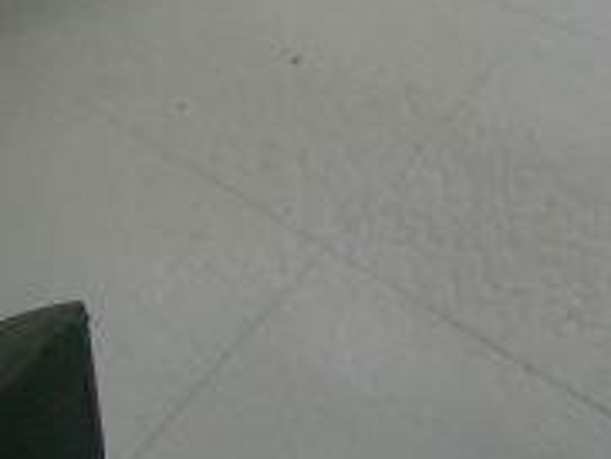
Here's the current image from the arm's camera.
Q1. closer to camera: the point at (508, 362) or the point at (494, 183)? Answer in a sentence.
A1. Of the point at (508, 362) and the point at (494, 183), the one in front from the camera's view is the point at (508, 362).

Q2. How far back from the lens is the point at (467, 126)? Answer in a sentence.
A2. Measured from the camera, the point at (467, 126) is 187 millimeters away.

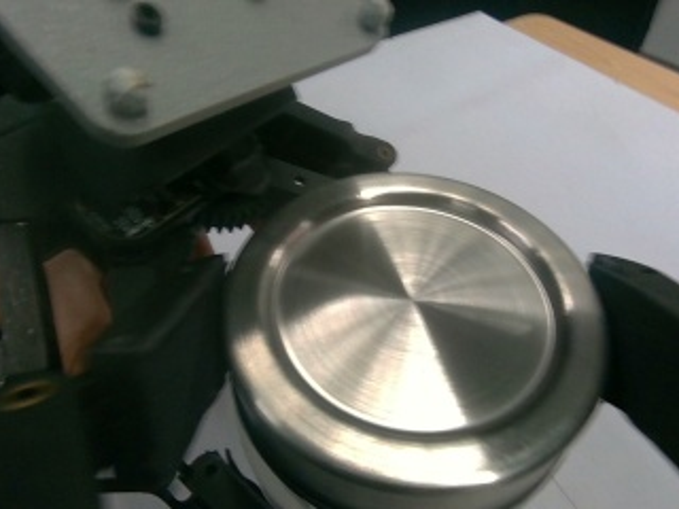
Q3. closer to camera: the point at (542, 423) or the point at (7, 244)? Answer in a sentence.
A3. Of the point at (542, 423) and the point at (7, 244), the one in front from the camera's view is the point at (542, 423).

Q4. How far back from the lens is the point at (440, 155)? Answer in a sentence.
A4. Measured from the camera, the point at (440, 155) is 351 millimeters away.

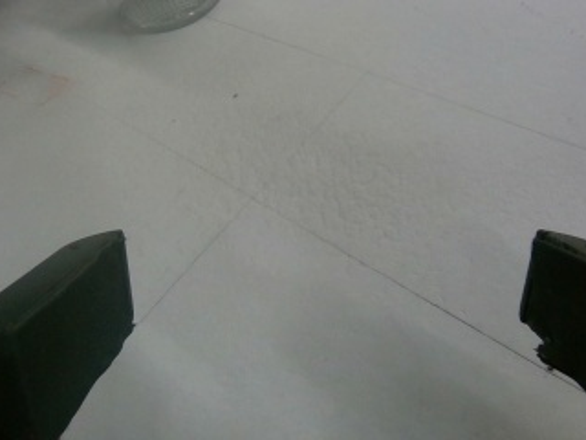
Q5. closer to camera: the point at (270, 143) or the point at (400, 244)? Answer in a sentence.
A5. Of the point at (270, 143) and the point at (400, 244), the one in front from the camera's view is the point at (400, 244).

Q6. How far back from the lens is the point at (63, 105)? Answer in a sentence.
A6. Measured from the camera, the point at (63, 105) is 222 millimeters away.

